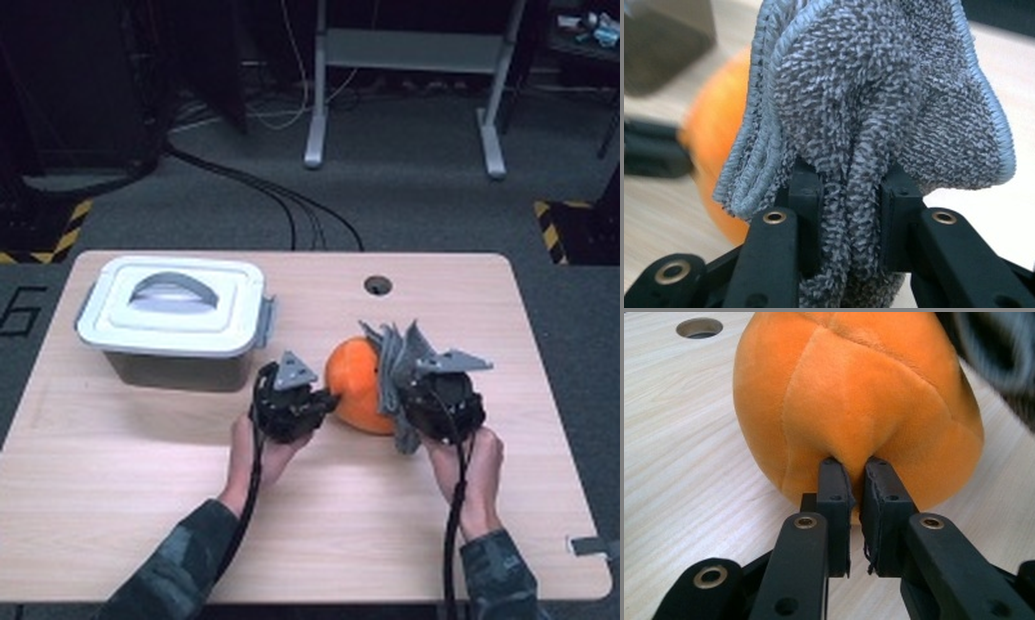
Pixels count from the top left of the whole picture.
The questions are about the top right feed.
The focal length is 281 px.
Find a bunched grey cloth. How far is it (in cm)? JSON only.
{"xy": [880, 90], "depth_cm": 7.9}
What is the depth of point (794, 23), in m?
0.08
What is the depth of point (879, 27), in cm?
7.5
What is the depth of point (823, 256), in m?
0.08
